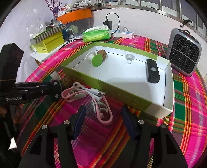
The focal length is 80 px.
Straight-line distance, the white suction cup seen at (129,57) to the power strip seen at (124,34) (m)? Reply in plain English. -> Around 0.252 m.
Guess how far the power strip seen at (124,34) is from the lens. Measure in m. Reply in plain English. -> I'd say 0.341 m.
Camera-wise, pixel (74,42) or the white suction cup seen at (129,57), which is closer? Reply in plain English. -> Looks like the white suction cup seen at (129,57).
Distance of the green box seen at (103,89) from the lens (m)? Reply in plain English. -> 0.133 m from the camera.
